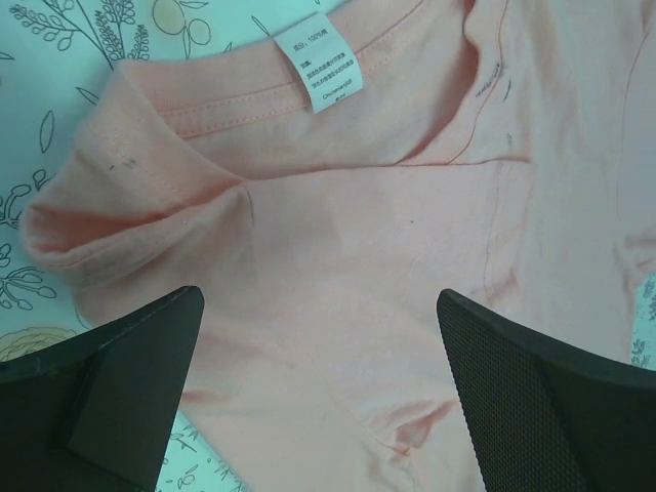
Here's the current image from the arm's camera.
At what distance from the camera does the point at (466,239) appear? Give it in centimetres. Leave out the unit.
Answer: 24.0
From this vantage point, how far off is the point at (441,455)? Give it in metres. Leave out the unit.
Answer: 0.308
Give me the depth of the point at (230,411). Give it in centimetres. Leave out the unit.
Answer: 19.9
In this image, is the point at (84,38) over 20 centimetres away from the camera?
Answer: no
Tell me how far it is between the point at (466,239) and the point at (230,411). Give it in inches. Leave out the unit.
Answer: 6.5
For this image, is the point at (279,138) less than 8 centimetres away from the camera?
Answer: no
